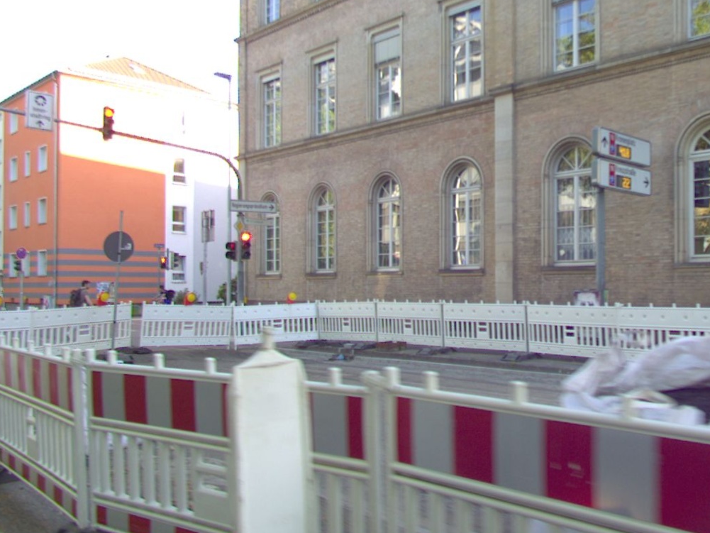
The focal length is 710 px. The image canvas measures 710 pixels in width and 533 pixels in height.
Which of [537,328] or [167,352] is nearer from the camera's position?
[537,328]

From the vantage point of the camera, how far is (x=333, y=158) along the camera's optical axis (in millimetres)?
22264

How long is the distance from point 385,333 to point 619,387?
6899 mm

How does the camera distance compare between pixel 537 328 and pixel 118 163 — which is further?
pixel 118 163

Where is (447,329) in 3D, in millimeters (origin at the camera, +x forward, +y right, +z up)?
(15021, 2002, -1314)

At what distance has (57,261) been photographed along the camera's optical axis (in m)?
39.3

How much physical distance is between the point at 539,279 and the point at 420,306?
2.78 metres

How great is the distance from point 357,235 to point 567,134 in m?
7.90

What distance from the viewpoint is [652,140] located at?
13447 mm

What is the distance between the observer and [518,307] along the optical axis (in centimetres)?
1365

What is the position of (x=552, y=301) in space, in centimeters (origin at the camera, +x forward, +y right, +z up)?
(1533, 440, -76)

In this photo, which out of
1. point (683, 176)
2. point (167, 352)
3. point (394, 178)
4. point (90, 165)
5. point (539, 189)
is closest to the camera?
point (683, 176)

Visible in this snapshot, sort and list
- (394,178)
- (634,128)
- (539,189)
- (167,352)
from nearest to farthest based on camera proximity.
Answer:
(634,128), (539,189), (167,352), (394,178)

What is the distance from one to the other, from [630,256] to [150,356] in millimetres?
10592

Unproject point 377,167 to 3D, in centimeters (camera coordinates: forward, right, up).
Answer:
(2061, 70, 278)

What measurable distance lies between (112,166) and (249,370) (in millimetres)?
29901

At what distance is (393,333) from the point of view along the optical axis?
1633cm

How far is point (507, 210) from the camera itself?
53.5 ft

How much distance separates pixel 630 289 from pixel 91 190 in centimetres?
3290

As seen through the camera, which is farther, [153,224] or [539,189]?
[153,224]

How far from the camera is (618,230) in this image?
14044mm

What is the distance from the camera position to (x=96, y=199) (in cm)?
4030

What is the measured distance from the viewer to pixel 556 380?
38.5 ft
